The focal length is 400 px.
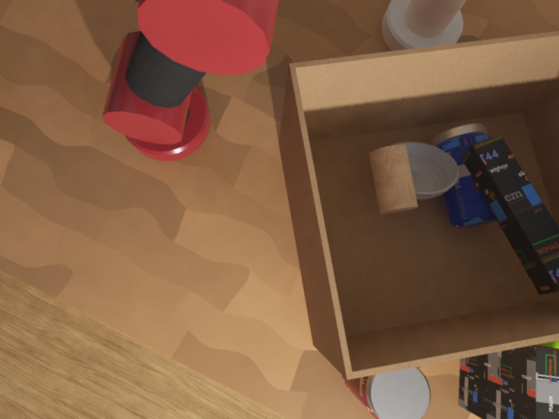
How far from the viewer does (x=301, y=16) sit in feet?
2.168

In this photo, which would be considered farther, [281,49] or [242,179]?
[281,49]

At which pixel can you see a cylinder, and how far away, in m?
(393, 179), 0.475 m

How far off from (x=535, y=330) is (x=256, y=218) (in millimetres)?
362

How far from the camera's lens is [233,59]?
1.049 feet

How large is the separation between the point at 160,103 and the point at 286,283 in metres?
0.294

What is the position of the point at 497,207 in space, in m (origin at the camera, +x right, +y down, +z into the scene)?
(0.271, -0.002, 0.499)

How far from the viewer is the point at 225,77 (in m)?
0.632

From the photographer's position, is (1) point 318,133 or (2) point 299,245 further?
(1) point 318,133

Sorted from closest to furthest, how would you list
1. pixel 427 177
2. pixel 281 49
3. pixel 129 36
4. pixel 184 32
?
pixel 184 32, pixel 129 36, pixel 427 177, pixel 281 49

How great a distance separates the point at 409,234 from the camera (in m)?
0.594

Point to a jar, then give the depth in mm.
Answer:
[393,394], 422 mm

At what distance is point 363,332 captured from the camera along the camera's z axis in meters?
0.563

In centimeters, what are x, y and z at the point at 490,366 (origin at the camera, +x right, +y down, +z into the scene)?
(25.8, 19.1, 49.1)

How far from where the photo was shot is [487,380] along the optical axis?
49.4 cm

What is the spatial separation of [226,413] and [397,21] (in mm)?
1109

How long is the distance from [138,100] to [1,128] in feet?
0.925

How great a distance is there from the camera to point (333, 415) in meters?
0.543

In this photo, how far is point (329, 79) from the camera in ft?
1.422
